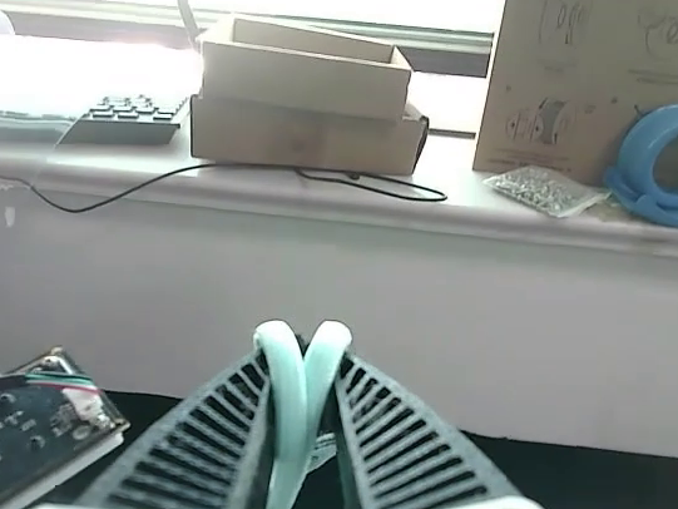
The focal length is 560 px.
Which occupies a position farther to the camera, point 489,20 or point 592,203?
point 489,20

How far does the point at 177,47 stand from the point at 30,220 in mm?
543

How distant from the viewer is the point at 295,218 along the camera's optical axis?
46.8cm

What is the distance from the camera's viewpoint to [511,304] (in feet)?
1.607

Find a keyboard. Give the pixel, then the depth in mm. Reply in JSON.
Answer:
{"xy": [124, 118], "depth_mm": 503}

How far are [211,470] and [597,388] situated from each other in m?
0.516

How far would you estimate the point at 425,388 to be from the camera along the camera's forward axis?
54.9 cm

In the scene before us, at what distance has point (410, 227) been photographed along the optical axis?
458 millimetres

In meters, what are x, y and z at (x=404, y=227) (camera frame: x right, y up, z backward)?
(0.053, 0.022, -0.458)

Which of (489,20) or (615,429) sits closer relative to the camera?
(615,429)

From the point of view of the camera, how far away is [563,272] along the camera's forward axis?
0.469 meters

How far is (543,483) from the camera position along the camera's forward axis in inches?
22.05

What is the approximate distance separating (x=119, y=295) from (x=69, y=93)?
198 millimetres

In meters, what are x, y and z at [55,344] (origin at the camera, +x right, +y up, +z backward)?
(-0.285, -0.090, -0.576)

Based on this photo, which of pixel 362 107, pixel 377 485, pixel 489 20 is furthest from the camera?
pixel 489 20

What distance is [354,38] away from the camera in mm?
551

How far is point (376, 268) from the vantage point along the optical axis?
485mm

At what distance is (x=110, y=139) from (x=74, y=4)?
23.28 inches
